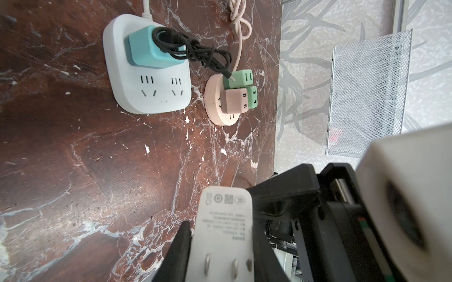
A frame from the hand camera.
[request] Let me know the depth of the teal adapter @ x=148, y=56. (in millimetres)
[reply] About 146 millimetres
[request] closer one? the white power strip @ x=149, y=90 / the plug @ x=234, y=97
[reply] The white power strip
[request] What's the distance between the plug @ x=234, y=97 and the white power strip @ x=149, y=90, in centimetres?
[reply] About 14.5 centimetres
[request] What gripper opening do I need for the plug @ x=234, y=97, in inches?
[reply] About 2.0 inches
